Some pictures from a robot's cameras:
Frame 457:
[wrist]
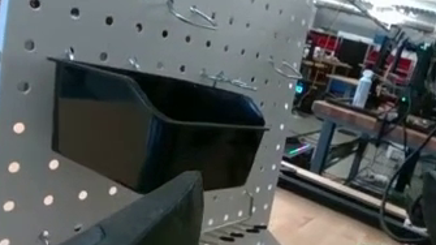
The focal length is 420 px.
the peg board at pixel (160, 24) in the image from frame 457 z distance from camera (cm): 34
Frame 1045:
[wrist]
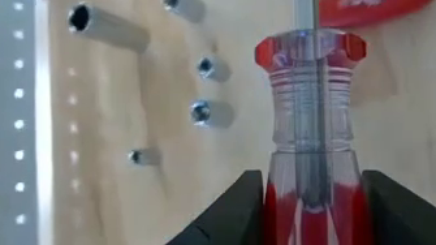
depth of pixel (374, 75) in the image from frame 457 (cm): 228
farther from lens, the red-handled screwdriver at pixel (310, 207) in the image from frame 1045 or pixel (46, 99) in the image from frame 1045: pixel (46, 99) in the image from frame 1045
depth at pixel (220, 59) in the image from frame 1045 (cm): 29
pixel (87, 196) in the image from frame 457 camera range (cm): 32
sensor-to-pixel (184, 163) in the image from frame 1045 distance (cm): 30
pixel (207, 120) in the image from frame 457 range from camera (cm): 31
